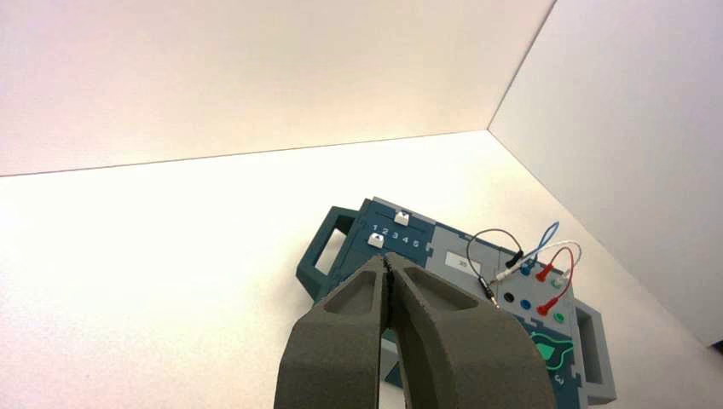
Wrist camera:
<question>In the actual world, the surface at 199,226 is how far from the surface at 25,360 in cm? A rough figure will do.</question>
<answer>~24 cm</answer>
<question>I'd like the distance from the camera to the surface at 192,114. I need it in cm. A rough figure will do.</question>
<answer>~58 cm</answer>
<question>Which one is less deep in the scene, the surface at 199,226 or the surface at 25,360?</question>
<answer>The surface at 25,360</answer>
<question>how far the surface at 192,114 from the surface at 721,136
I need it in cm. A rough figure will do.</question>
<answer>~80 cm</answer>
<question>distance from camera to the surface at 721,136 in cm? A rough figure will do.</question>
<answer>~54 cm</answer>
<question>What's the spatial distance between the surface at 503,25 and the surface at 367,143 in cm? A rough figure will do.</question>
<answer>~35 cm</answer>
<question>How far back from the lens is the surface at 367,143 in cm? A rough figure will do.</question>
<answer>~79 cm</answer>
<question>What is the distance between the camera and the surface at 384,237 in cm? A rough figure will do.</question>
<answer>~50 cm</answer>
